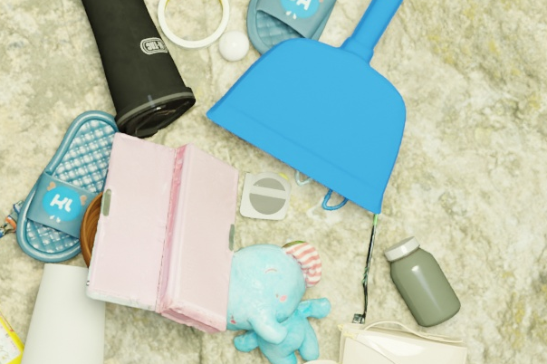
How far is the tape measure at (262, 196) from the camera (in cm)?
108.8
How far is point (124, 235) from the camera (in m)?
0.994
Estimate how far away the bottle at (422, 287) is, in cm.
105.5
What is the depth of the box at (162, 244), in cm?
100.0
